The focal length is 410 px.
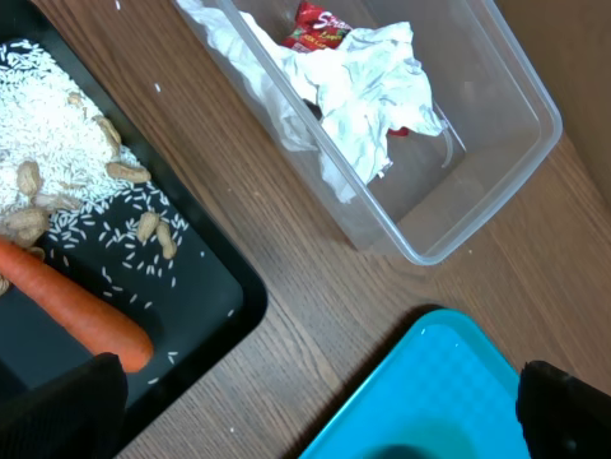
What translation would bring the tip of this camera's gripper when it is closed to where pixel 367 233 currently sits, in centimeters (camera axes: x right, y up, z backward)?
(4.6, 3.1, -23.3)

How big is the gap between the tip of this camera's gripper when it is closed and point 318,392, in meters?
0.267

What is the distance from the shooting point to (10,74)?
291 millimetres

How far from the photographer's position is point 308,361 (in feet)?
1.121

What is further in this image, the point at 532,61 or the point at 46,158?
the point at 532,61

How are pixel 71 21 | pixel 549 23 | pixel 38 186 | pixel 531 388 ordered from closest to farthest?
pixel 531 388 < pixel 38 186 < pixel 71 21 < pixel 549 23

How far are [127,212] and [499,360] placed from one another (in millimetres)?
362

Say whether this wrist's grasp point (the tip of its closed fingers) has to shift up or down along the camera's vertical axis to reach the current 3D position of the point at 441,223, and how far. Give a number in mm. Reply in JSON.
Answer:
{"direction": "up", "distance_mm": 38}

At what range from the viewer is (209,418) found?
0.313 metres

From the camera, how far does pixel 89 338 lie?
0.269 meters

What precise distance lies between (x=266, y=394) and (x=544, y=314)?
1.002 ft

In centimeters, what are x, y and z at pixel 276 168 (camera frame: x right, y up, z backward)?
(-2.4, 5.1, -34.9)

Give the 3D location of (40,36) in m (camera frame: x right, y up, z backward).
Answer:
(-0.186, 0.135, -0.296)

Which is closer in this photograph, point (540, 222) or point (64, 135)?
point (64, 135)

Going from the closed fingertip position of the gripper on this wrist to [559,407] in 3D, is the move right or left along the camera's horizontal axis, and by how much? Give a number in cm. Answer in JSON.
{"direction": "right", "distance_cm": 4.6}

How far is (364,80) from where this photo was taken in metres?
0.328

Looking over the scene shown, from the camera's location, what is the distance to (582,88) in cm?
42.6

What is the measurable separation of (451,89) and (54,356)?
0.388 m

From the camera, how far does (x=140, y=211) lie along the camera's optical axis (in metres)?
0.309

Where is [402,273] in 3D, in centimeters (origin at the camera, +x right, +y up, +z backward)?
(9.0, -4.1, -37.8)

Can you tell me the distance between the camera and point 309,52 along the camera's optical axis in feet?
1.039

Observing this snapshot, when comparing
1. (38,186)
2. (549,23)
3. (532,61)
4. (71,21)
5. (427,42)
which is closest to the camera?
(38,186)

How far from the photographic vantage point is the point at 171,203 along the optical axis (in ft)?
1.039

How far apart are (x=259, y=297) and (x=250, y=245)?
43 millimetres

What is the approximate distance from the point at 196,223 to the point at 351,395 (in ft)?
0.631

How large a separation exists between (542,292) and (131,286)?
0.402m

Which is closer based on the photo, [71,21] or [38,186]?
[38,186]
